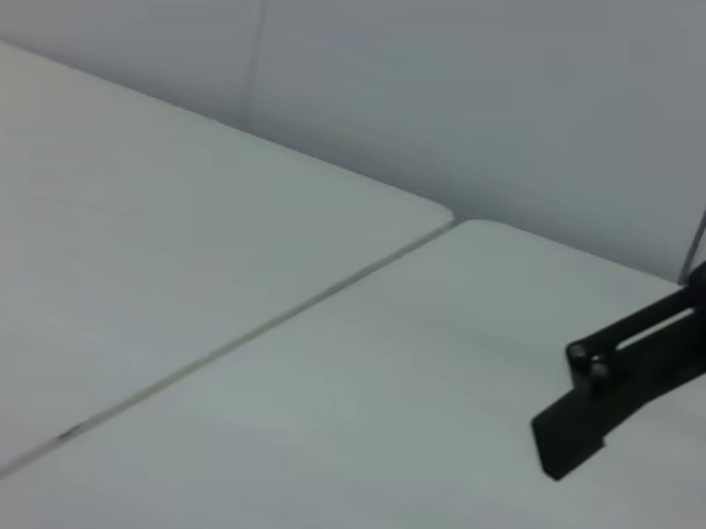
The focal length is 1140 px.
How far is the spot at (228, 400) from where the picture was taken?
542 millimeters
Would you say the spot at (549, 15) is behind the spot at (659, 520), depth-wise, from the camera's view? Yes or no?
Yes
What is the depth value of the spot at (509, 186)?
891 millimeters
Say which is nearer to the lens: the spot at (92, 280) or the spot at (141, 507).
The spot at (141, 507)
